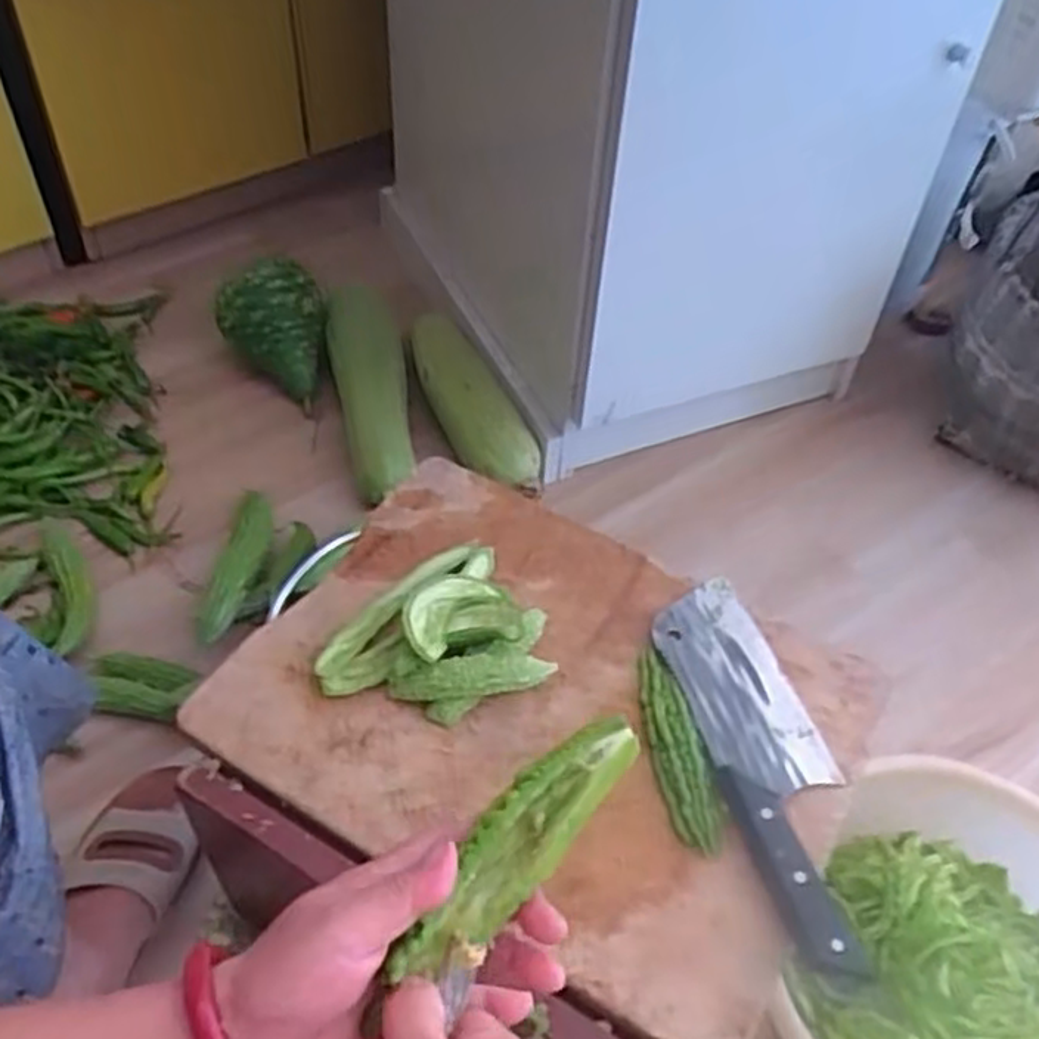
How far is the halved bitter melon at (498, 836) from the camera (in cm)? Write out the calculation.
Opposite edges: (616, 716), (425, 977)
Real size ≈ 13.4 cm
Size in pixels = √((616 - 425)² + (977 - 716)²) = 323 px
Focal length ≈ 970 px
Depth = focal length · real size / size in pixels = 970 · 13.4 / 323 = 40.2 cm
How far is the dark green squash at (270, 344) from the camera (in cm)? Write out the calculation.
Opposite edges: (293, 258), (293, 401)
Real size ≈ 17.0 cm
Size in pixels = 401 - 258 = 143 px
Depth = focal length · real size / size in pixels = 970 · 17.0 / 143 = 115.3 cm
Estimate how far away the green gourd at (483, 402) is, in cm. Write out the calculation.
Opposite edges: (422, 316), (534, 491)
Real size ≈ 24.0 cm
Size in pixels = √((534 - 422)² + (491 - 316)²) = 208 px
Depth = focal length · real size / size in pixels = 970 · 24.0 / 208 = 111.9 cm
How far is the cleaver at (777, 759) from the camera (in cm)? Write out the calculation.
Opposite edges: (692, 589), (872, 976)
Real size ≈ 27.4 cm
Size in pixels = √((872 - 692)² + (976 - 589)²) = 427 px
Depth = focal length · real size / size in pixels = 970 · 27.4 / 427 = 62.2 cm
